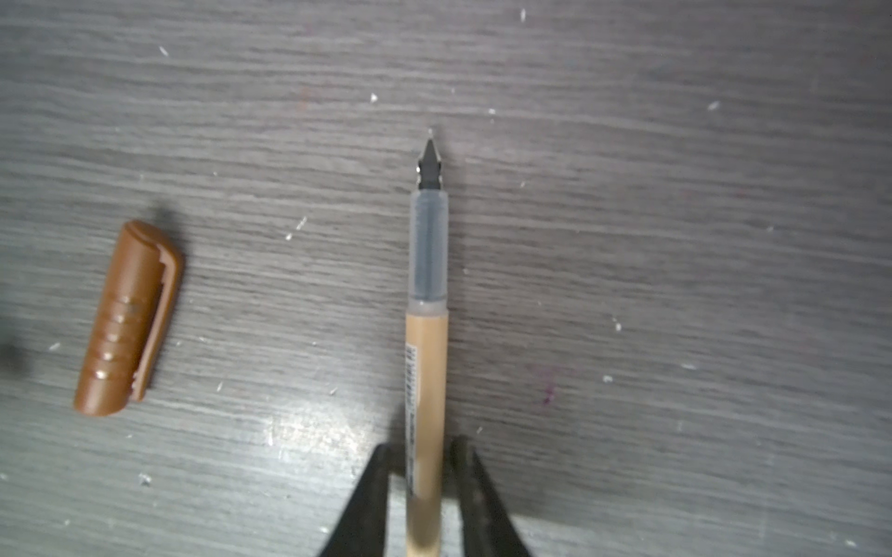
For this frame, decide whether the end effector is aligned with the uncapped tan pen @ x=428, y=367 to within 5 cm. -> Yes
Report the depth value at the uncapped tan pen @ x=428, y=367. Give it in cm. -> About 8.3 cm
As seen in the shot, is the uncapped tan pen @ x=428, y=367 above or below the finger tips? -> Above
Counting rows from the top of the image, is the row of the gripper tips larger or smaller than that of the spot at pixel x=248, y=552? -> Smaller
